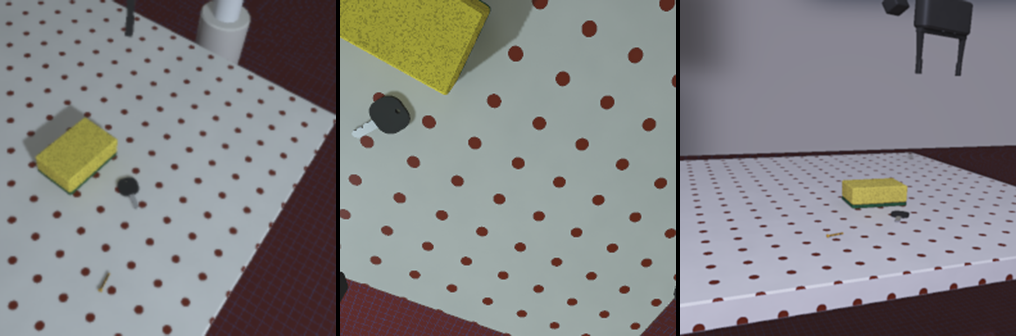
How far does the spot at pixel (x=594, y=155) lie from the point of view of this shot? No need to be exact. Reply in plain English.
The camera is 339 mm from the spot at pixel (x=594, y=155).

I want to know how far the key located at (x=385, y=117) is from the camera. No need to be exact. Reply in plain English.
Roughly 336 mm.

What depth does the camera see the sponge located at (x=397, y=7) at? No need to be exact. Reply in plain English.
272 mm.

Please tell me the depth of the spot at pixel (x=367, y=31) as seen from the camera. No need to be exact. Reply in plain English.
Estimated at 280 mm.

